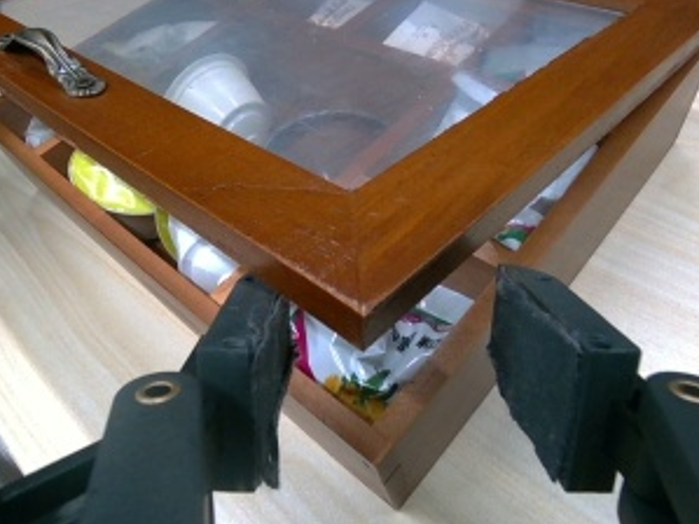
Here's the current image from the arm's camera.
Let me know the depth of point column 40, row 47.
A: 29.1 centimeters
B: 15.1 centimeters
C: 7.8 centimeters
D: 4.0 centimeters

B

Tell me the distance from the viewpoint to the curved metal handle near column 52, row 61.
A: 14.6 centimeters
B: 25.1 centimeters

A

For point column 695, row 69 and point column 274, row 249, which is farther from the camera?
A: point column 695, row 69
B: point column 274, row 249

A

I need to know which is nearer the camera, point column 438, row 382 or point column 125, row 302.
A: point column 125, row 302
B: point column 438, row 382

B

